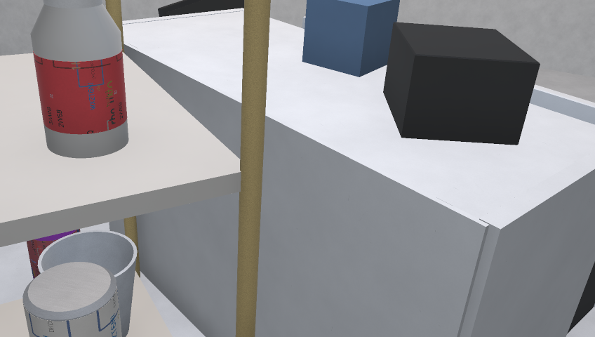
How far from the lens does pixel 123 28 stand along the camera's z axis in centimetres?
58.4

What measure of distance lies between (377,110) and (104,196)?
21.7 cm

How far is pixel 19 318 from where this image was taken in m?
0.558

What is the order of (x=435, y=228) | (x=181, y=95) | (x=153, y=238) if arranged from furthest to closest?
(x=153, y=238) > (x=181, y=95) > (x=435, y=228)

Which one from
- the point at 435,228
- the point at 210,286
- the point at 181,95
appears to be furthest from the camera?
the point at 210,286

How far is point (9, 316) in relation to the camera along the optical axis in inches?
21.99

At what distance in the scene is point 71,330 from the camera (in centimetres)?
40.3

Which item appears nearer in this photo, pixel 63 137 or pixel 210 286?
pixel 63 137

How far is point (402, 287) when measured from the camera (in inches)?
13.54

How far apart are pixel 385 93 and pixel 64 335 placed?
0.982 feet

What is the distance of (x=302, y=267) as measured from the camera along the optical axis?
0.415 metres

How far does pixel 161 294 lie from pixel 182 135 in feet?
1.041

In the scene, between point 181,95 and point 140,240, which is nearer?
point 181,95

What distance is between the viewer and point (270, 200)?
0.423 meters

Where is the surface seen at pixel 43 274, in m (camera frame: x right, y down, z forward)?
(-0.194, 0.081, 0.432)

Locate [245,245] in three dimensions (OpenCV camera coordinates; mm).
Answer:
(-31, 46, 341)

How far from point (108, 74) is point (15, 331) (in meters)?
0.353

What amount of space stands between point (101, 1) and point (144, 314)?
36.3 cm

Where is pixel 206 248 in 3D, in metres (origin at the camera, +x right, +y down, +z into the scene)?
(-0.083, 0.073, 0.519)

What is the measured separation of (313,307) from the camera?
0.418m

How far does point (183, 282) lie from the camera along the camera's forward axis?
1.889ft

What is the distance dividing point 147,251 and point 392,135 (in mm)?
351
